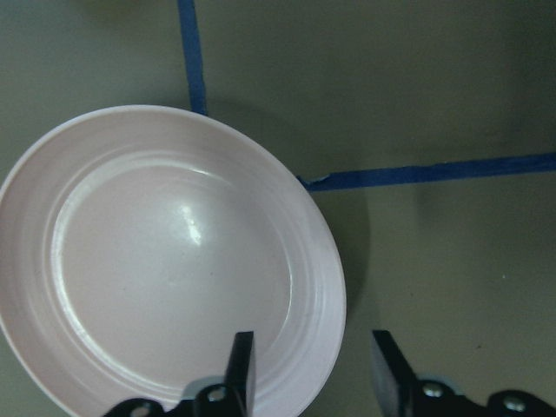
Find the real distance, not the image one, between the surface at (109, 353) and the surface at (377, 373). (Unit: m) 0.196 m
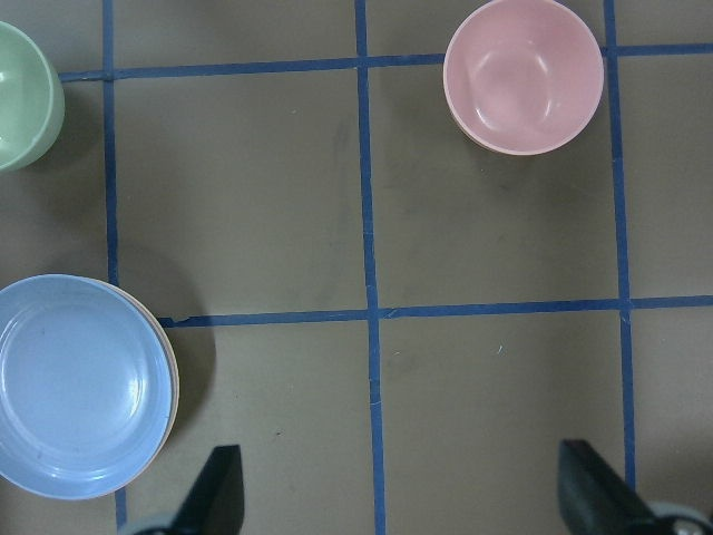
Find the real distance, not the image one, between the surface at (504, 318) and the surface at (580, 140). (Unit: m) 0.185 m
